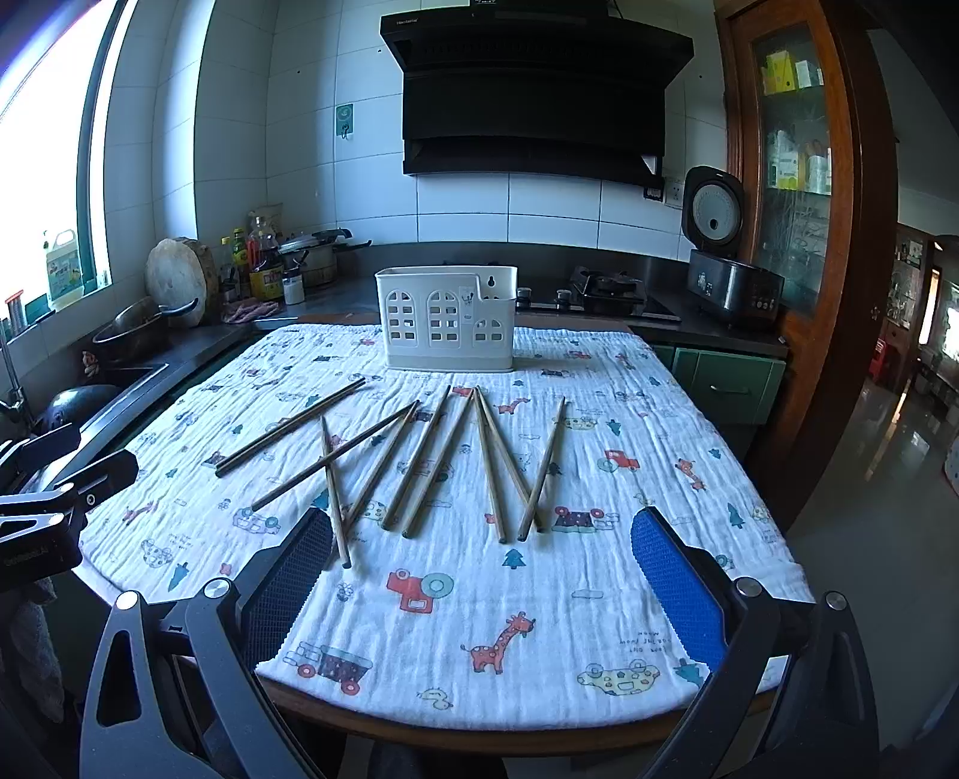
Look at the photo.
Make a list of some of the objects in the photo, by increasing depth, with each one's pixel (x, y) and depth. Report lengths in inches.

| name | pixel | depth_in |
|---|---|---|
| white patterned cloth | [450, 625] | 8.1 |
| wooden chopstick | [365, 491] | 12.1 |
| wooden chopstick | [232, 461] | 13.1 |
| white plastic basket | [451, 317] | 19.3 |
| gas stove | [587, 293] | 39.2 |

